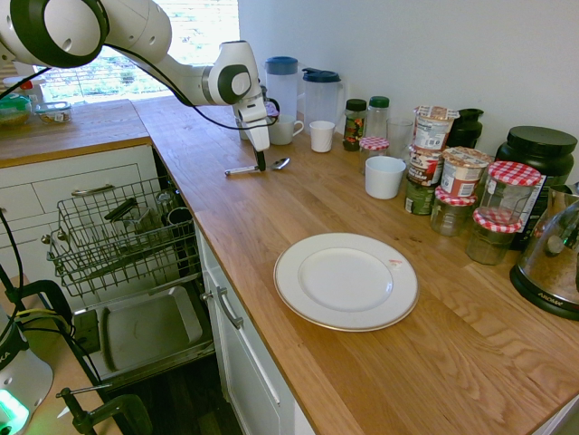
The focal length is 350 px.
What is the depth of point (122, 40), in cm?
56.1
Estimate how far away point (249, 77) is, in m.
0.825
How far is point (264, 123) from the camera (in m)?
0.873
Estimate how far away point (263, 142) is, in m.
0.889
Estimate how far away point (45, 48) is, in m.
0.423
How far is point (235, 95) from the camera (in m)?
0.795
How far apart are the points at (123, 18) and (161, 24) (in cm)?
7.0
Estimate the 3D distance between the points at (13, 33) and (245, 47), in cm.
49.7
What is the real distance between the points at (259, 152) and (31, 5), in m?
0.625
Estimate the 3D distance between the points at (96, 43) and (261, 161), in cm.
57.7
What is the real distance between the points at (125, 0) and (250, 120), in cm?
38.0
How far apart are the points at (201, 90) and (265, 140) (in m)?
0.192
